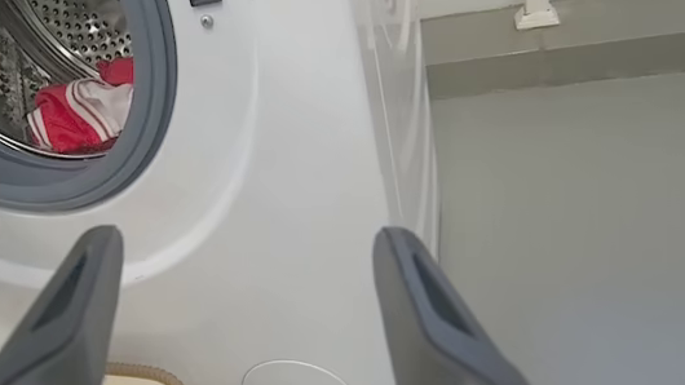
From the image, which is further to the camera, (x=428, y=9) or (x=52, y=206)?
(x=428, y=9)

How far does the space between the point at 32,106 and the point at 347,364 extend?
0.394 m

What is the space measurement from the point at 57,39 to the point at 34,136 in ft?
0.569

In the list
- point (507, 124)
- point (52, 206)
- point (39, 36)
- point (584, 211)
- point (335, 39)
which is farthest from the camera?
point (507, 124)

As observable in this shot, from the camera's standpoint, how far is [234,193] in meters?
0.438

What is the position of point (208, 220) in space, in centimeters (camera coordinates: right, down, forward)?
(-9.9, 2.1, 46.3)

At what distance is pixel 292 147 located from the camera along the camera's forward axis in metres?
0.406

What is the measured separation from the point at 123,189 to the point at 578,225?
53.9cm

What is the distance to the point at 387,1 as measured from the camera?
458 mm

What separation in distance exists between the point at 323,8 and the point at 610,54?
0.760 meters

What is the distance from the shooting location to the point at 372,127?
1.289 feet

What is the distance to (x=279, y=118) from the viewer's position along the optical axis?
396 millimetres

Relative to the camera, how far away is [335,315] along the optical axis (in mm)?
485

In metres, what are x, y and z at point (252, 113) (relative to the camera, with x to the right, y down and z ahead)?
(-0.058, -0.052, 0.404)

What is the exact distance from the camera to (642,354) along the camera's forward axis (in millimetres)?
633

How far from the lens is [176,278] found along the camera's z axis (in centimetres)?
49.4

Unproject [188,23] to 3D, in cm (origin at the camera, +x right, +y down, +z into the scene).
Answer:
(-9.7, -10.8, 38.5)

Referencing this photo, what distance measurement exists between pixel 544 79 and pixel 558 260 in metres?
0.372

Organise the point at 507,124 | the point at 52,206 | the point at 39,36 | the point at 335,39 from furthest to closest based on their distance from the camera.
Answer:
the point at 507,124
the point at 39,36
the point at 52,206
the point at 335,39

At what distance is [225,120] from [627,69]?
0.771 metres

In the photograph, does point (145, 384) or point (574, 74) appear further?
point (574, 74)

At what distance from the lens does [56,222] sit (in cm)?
50.9

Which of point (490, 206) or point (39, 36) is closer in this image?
point (39, 36)
